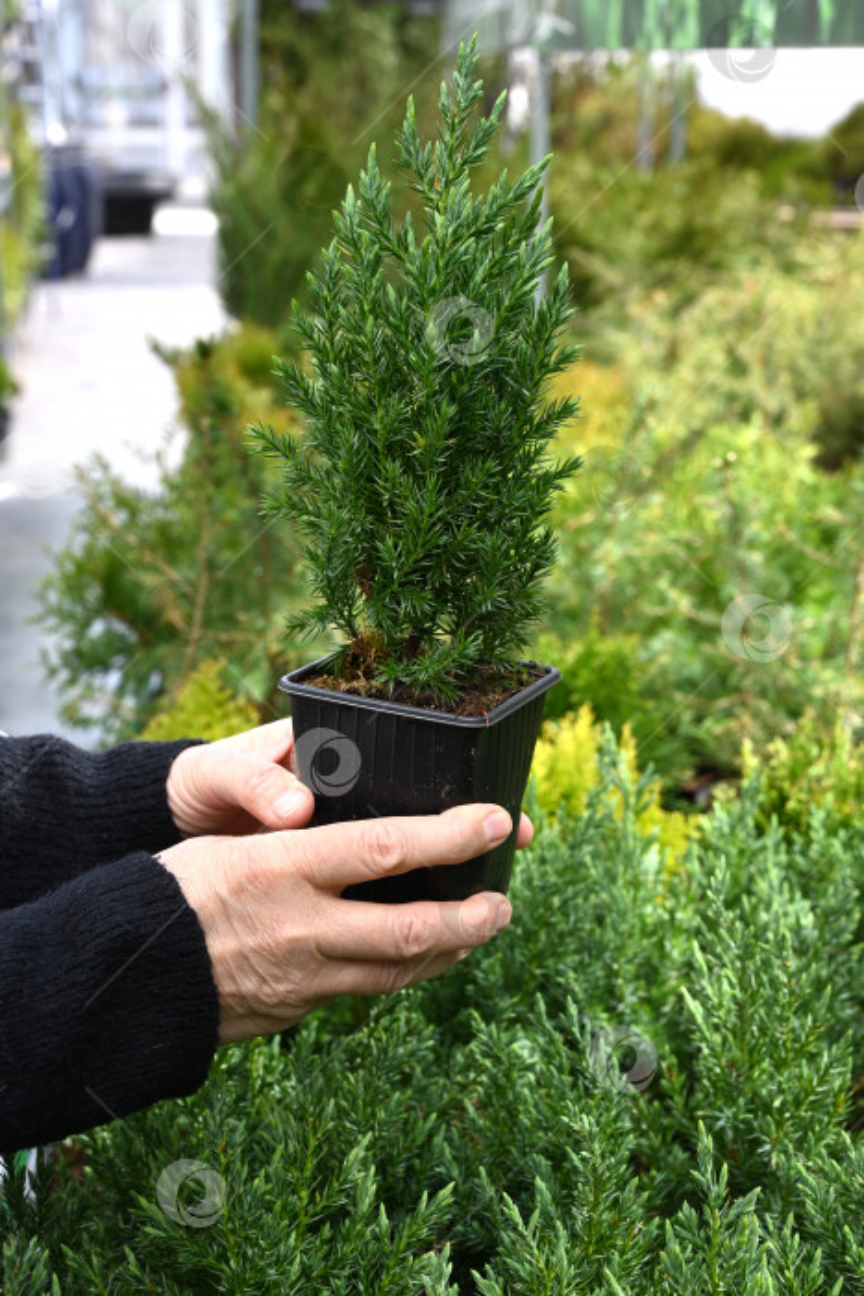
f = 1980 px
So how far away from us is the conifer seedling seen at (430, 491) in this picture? Approximately 84.5 cm.
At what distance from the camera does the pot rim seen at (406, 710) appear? Approximately 85.6 cm.
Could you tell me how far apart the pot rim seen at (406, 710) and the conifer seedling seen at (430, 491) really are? Approximately 9.5 cm.
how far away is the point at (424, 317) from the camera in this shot Approximately 84.6 cm.
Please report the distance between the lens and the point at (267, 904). Approximately 88.0 cm.
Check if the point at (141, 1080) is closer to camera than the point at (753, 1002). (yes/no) Yes.
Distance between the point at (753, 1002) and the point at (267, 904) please Approximately 28.4 cm.
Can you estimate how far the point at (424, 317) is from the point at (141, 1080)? Approximately 35.5 cm.
